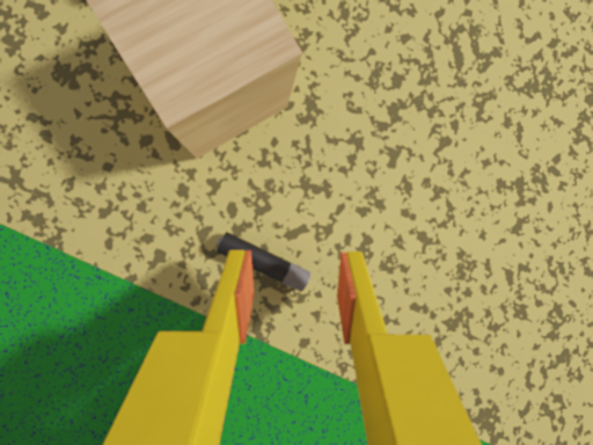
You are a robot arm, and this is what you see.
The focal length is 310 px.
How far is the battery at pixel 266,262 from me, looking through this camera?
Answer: around 140mm
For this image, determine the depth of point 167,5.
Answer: around 96mm
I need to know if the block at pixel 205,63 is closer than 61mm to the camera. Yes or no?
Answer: no
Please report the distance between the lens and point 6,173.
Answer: around 136mm
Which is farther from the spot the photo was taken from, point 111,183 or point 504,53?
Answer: point 504,53
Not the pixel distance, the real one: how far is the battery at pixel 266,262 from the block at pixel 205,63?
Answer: around 81mm
